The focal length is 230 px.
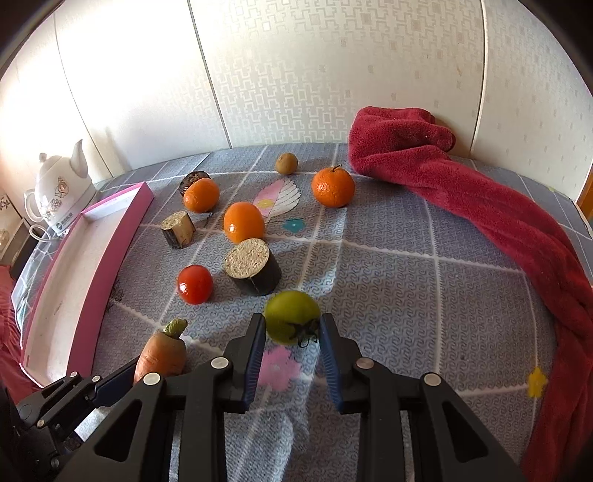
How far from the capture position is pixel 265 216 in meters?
0.21

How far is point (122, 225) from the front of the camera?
0.711ft

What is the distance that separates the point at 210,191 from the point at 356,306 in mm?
178

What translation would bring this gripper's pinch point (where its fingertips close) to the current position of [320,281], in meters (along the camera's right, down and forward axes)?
(0.020, -0.020, 0.032)

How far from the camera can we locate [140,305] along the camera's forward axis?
171 mm

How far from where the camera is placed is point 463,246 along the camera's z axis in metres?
0.16

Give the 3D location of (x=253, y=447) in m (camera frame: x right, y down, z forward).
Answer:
(-0.022, 0.110, 0.098)

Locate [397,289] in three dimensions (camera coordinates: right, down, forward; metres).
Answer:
(0.074, 0.021, 0.148)

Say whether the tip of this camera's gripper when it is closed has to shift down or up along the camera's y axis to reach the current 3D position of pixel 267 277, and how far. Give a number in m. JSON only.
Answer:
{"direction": "up", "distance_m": 0.024}

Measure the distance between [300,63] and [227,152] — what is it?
177mm

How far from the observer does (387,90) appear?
0.22 m

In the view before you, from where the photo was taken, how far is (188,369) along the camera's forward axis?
0.13 meters

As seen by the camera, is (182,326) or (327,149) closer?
(182,326)

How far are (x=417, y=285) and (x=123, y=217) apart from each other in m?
0.31

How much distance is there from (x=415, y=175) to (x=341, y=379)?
0.18 metres

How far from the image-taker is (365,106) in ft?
0.80

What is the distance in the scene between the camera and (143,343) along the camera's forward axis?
5.84 inches

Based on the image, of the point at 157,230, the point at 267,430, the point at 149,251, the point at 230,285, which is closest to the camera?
the point at 267,430

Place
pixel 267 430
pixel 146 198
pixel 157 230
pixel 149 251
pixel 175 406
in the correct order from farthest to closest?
pixel 146 198 > pixel 157 230 > pixel 149 251 > pixel 267 430 > pixel 175 406

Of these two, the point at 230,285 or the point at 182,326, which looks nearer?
the point at 182,326

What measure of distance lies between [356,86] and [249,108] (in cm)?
15.7

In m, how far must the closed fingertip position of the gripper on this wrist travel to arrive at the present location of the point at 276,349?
0.03

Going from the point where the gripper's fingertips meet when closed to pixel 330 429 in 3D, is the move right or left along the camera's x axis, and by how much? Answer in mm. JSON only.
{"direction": "right", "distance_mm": 20}

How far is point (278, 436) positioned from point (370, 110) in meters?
0.32

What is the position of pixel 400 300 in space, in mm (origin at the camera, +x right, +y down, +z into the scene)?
(75, 29, 143)

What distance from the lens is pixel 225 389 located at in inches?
2.70
